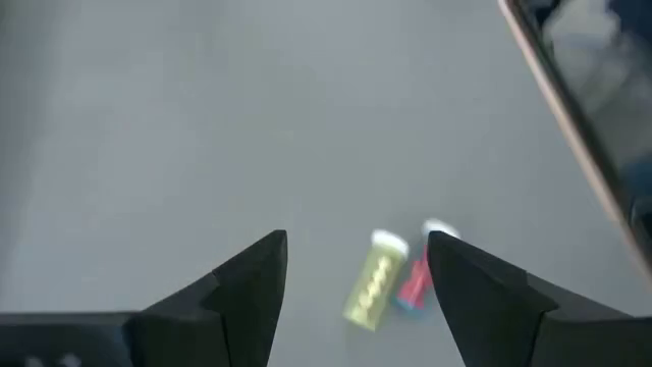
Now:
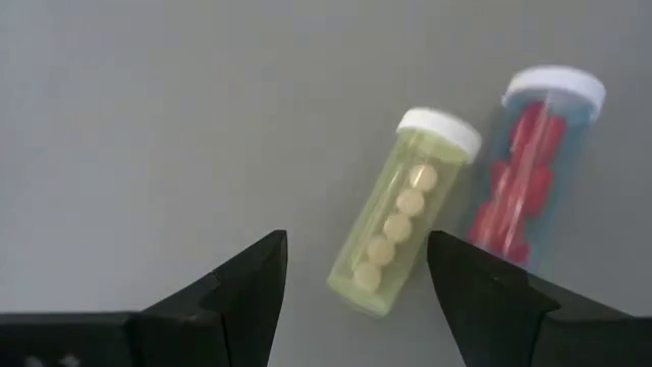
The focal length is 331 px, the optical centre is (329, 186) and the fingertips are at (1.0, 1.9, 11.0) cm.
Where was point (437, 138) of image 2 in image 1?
[390, 246]
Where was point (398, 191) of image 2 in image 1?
[373, 270]
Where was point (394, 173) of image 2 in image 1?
[371, 263]
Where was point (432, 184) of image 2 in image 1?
[389, 267]
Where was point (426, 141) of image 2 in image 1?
[385, 247]
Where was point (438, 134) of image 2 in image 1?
[390, 244]
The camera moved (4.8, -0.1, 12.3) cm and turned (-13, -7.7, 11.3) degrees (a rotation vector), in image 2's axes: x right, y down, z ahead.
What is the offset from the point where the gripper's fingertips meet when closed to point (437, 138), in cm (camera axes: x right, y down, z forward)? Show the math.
Match in image 1: (390, 246)
Lens distortion: small, but the point shifts too little to triangulate reliably
Depth by eye ≈ 10.7 cm
Right of the camera = (x - centre x) * depth / focal length = (437 - 329) * 10.7 / 331 = 3.5 cm
Down from the camera = (y - centre y) * depth / focal length = (138 - 186) * 10.7 / 331 = -1.6 cm
From the fingertips = (right, down, depth) - fingertips = (3.5, -1.6, 10.7) - (1.0, 1.9, 11.0) = (2.5, -3.5, -0.3) cm
Is that point where the fingertips would close? no
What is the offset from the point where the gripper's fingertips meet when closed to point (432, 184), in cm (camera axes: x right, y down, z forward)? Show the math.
Match in image 1: (389, 267)
Lens distortion: small, but the point shifts too little to triangulate reliably
Depth by eye ≈ 11.0 cm
Right of the camera = (x - centre x) * depth / focal length = (432 - 329) * 11.0 / 331 = 3.4 cm
Down from the camera = (y - centre y) * depth / focal length = (184 - 186) * 11.0 / 331 = -0.1 cm
From the fingertips = (right, down, depth) - fingertips = (3.4, -0.1, 11.0) - (1.0, 1.9, 11.0) = (2.4, -2.0, 0.0) cm
Is that point where the fingertips would close? no
